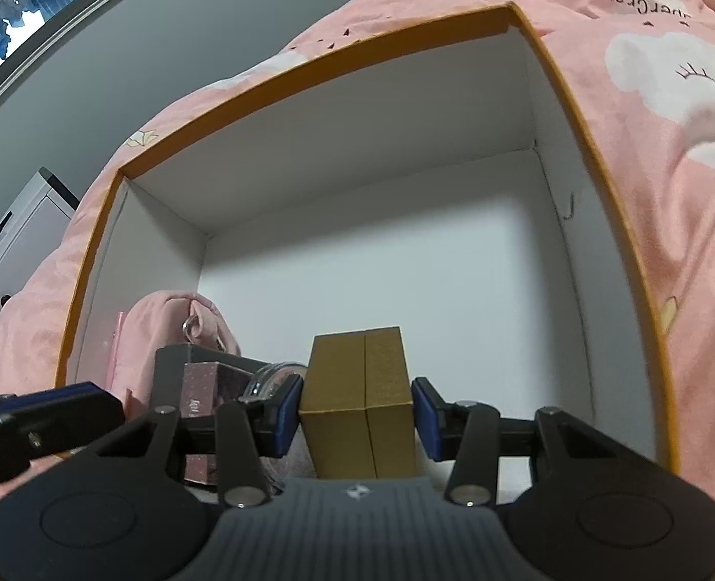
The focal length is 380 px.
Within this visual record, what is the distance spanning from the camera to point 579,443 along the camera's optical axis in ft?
0.230

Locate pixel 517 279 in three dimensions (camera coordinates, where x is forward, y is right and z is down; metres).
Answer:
(0.209, 0.092, -0.007)

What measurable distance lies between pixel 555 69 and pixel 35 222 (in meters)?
0.810

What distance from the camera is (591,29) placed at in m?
0.221

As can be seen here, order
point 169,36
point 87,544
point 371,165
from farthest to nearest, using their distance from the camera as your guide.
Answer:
point 169,36
point 371,165
point 87,544

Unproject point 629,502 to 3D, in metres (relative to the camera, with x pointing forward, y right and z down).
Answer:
(0.044, 0.045, 0.035)

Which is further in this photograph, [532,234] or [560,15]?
[560,15]

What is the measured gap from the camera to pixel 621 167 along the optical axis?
18.0 centimetres

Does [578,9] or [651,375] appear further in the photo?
[578,9]

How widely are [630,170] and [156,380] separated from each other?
29.3 centimetres

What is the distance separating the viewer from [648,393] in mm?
83

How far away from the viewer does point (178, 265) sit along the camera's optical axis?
11.88 inches

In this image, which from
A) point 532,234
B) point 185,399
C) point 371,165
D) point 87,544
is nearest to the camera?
point 87,544

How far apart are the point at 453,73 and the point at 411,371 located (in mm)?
171

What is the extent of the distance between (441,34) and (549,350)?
6.92 inches

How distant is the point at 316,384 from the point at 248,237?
0.212m

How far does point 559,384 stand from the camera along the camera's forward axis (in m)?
0.175

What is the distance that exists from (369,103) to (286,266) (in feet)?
0.440

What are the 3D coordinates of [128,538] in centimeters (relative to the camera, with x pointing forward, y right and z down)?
(3.8, -3.2, 3.5)

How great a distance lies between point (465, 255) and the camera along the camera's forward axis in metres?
0.229

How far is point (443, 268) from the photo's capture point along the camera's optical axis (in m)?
0.232

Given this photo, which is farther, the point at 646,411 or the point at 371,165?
the point at 371,165

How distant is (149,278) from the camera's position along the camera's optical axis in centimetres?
26.9
